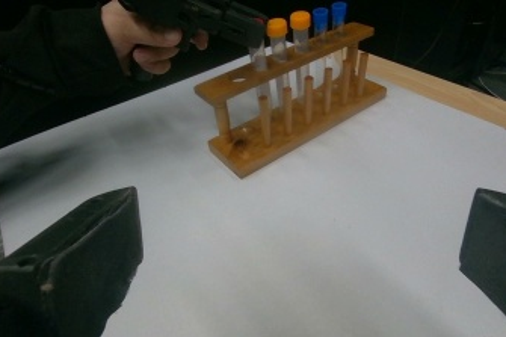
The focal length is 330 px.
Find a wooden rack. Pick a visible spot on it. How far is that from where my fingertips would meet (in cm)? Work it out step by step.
Where the fingertips would meet: pixel (292, 206), depth ≈ 11.2 cm
Wooden rack: pixel (248, 145), depth ≈ 36.7 cm
Ahead = object depth − fingertip depth = 36.7 − 11.2 = 25.5 cm
Right of the fingertips ≈ -2.9 cm
Down from the fingertips ≈ -4.9 cm
Total distance = √(ahead² + right² + down²) = √(25.5² + (-2.9)² + (-4.9)²) = 26.1 cm
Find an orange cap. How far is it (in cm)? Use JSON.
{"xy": [277, 24], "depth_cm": 32.7}
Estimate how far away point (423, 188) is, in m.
0.32
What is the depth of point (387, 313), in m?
0.23
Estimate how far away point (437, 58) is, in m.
1.44
